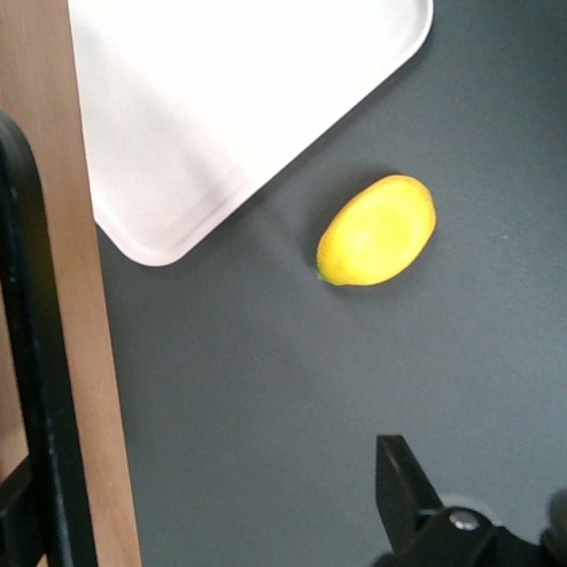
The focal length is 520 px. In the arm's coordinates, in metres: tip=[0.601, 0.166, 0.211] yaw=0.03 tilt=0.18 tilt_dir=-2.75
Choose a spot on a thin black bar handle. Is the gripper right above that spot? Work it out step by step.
Thin black bar handle: pixel (31, 307)
Where the gripper would land: (290, 280)
Offset right in the image ≈ -0.028 m
Offset up in the image ≈ 0.054 m (as if seen from straight overhead; perspective puts the point's pixel below the landing spot)
Image right, in the arm's axes = (cos(yaw), sin(yaw)) = (cos(0.03), sin(0.03)) = (1.000, 0.030)
Image up, in the arm's axes = (-sin(yaw), cos(yaw)) = (-0.030, 1.000)
Move = offset right · image right + offset up · image up = -0.028 · (1.000, 0.030) + 0.054 · (-0.030, 1.000) = (-0.030, 0.053) m
Goal = tip + move = (0.601, 0.166) + (-0.030, 0.053) = (0.571, 0.219) m
Length of the move = √((-0.030)² + 0.053²) = 0.061 m
Lined up (within 0.02 m)? 0.061 ≥ 0.02, so no
